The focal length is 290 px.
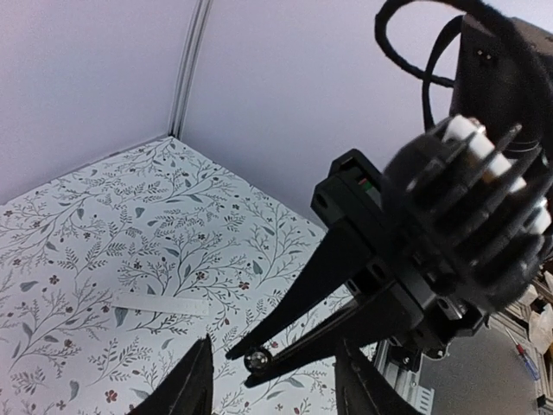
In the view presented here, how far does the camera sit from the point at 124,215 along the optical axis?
0.511 meters

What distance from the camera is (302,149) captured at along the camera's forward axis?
0.693m

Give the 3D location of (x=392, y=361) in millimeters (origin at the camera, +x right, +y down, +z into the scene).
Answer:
(207, 275, 435)

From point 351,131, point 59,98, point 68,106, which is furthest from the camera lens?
point 351,131

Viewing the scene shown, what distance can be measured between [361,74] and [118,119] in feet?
1.859

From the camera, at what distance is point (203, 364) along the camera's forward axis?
0.080 metres

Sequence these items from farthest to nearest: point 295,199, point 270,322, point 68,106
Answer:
point 295,199 → point 68,106 → point 270,322

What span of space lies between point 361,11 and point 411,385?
717mm

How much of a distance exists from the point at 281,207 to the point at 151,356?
45.0cm

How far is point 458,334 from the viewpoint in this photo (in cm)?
10.5

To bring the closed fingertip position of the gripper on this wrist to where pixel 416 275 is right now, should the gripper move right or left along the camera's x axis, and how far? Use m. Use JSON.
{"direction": "right", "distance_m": 0.056}

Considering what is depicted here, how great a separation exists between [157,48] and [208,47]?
14.1 cm

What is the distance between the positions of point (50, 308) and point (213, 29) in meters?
0.709

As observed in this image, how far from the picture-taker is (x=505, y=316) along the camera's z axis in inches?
24.82

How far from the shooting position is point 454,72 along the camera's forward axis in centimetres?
46.2

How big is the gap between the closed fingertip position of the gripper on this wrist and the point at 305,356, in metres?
0.024

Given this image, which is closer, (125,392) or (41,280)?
(125,392)

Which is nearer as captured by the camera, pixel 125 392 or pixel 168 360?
pixel 125 392

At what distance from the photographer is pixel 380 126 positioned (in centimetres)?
59.0

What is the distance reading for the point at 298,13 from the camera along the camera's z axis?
0.559m

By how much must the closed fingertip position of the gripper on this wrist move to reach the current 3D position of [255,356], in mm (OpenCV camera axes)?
(-8, 15, 23)

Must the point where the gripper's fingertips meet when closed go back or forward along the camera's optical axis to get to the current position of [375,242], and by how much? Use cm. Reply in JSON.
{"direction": "forward", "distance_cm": 1.8}

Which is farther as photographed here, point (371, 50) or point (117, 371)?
point (371, 50)

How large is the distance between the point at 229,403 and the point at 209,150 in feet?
2.166

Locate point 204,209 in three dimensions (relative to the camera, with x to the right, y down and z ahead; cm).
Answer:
(-14.5, 1.3, 60.3)

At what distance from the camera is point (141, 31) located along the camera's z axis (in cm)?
53.6

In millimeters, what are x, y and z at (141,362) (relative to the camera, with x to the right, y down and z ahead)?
(-174, 208, 322)
